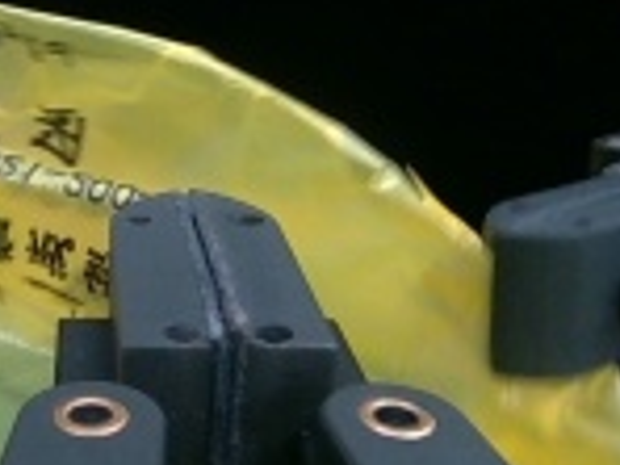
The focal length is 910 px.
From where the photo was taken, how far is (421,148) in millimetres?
1365

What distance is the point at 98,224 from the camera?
14.4 centimetres

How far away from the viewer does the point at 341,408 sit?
75mm

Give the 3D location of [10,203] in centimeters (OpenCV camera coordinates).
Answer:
(-4.8, -0.5, 13.9)

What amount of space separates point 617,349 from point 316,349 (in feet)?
0.275

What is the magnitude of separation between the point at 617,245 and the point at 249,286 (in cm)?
7.9

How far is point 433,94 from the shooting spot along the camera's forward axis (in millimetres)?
1339

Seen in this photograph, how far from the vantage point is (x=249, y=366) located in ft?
0.260

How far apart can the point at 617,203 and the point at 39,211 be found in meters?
0.097

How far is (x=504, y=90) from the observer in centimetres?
130.2

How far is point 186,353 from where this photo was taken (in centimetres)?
7.8

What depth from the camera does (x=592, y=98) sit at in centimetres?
125.9

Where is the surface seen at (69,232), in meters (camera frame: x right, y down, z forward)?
(-0.039, 0.000, 0.143)

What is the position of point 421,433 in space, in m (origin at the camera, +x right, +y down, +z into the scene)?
(0.008, 0.015, 0.073)

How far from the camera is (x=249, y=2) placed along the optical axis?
4.667 ft
